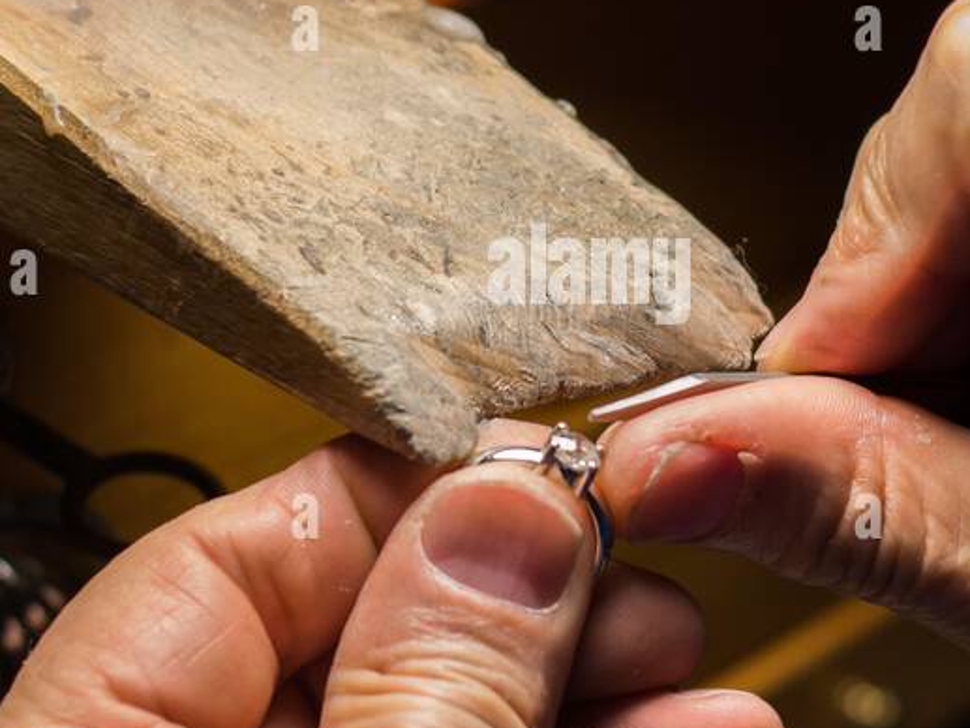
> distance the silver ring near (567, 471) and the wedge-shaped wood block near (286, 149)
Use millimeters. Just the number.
44
